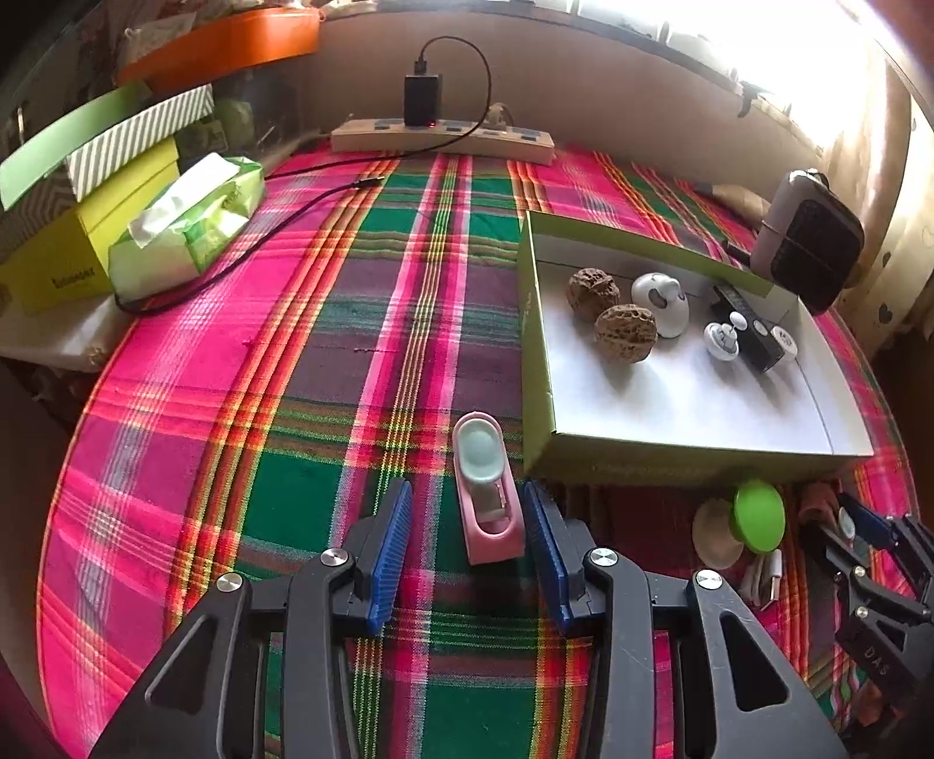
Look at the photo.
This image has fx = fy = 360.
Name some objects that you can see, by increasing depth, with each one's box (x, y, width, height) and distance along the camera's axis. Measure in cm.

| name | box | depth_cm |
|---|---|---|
| pink plastic peeler | [452, 412, 73, 153] | 10.9 |
| brown walnut | [595, 304, 62, 59] | 15.2 |
| green cardboard box | [518, 212, 355, 274] | 15.5 |
| brown walnut | [566, 268, 54, 55] | 16.8 |
| black rectangular device | [712, 283, 72, 90] | 16.9 |
| white round figurine | [703, 312, 45, 49] | 17.1 |
| white round figurine | [631, 273, 58, 66] | 17.6 |
| black power adapter | [403, 62, 39, 65] | 28.5 |
| white power strip | [330, 119, 225, 46] | 31.5 |

